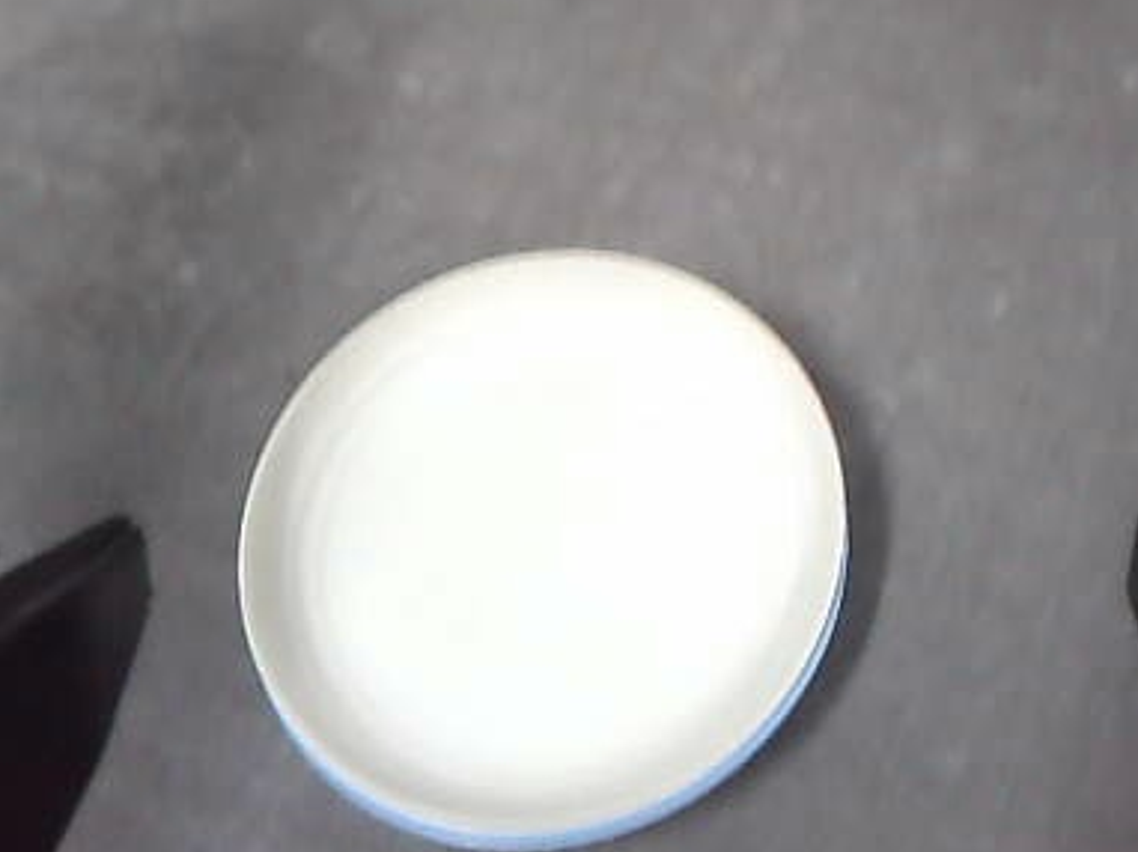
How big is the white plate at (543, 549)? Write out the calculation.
Real size ≈ 20.6 cm
Edge pixels: (239, 549), (844, 549)
Size in pixels = 844 − 239 = 605 px
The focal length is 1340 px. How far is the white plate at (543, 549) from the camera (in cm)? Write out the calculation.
Distance from the camera = focal length × real size / size in pixels = 1340 × 20.6 / 605 = 45.6 cm
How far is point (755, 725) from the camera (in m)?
0.402
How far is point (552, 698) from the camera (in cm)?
43.4
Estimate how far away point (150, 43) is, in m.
0.672
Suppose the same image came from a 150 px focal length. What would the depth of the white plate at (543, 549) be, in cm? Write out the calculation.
Distance from the camera = focal length × real size / size in pixels = 150 × 20.6 / 605 = 5.1 cm
